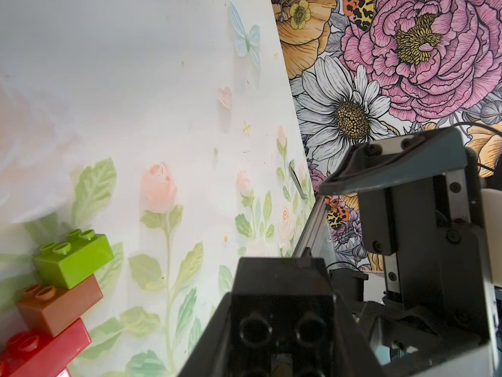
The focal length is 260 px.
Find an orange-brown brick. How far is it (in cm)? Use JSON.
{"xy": [49, 306], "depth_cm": 15.7}
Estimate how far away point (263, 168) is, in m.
0.48
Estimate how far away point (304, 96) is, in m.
0.72
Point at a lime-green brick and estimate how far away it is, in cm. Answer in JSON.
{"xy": [69, 260], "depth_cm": 16.8}
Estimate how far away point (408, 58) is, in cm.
60.3
